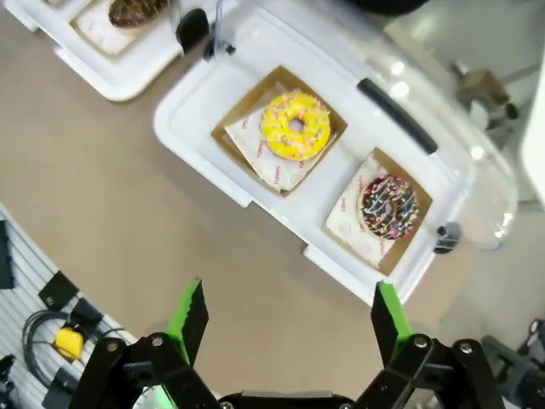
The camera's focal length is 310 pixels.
In terms of width, is the yellow donut at pixel <294, 145> larger than 4.1 cm?
Yep
Looking at this image, is the yellow donut at pixel <294, 145> placed to the right or the left of the sprinkled dark donut at pixel <128, 13>?
Right
Locate the chocolate donut at pixel <388, 202> first; is the yellow donut at pixel <294, 145> on its left or right side in the image?
Left
Which way does the sprinkled dark donut at pixel <128, 13> have to go in the picture to reach the chocolate donut at pixel <388, 202>? Up or down?
Down
Which vertical direction in the frame gets the yellow donut at pixel <294, 145> over to the sprinkled dark donut at pixel <128, 13>?
Up
